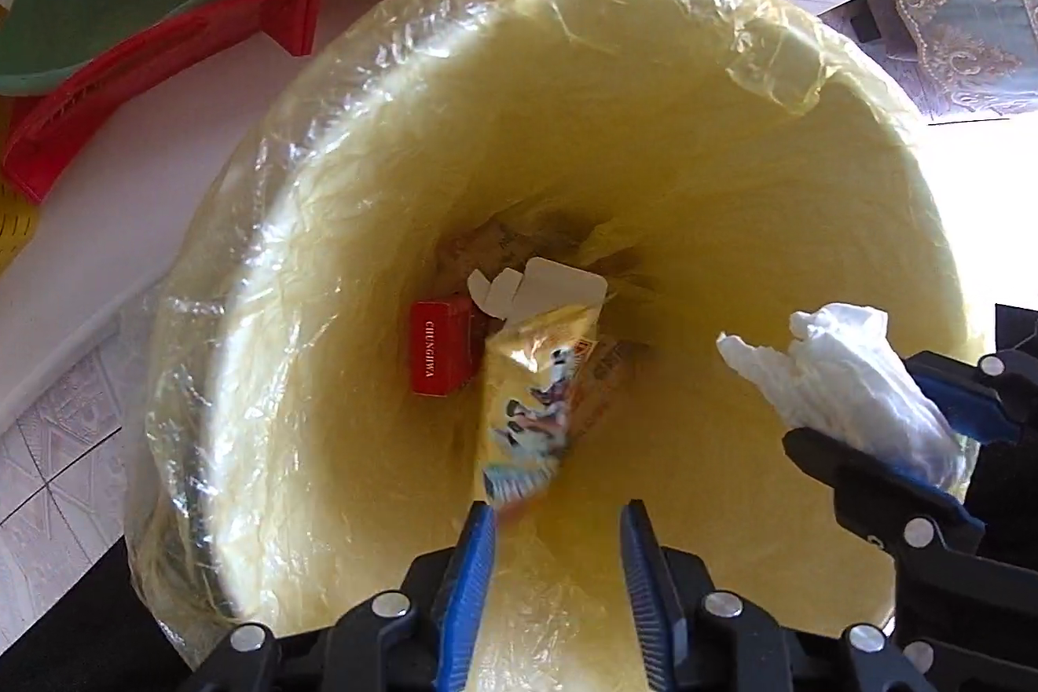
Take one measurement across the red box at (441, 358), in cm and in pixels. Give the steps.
Physical span ~ 5.7 cm
Edges: (441, 300), (442, 396)
Span in the image = sqrt((442 - 441)**2 + (396 - 300)**2) = 96 px
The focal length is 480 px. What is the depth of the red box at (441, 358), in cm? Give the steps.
Depth = focal length * physical span / span in the image = 480 * 5.7 / 96 = 28.5 cm
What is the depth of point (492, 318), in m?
0.315
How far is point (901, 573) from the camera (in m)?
0.077
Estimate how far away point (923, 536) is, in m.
0.077
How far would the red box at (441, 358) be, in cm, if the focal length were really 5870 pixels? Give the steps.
Depth = focal length * physical span / span in the image = 5870 * 5.7 / 96 = 348.5 cm
